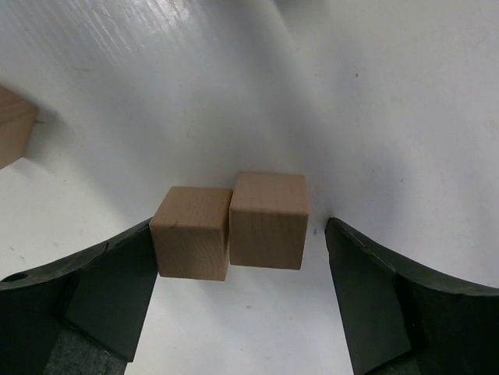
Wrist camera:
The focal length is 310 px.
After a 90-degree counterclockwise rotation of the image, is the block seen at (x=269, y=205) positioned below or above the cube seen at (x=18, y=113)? above
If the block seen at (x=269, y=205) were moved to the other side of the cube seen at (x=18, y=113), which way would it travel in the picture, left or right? left
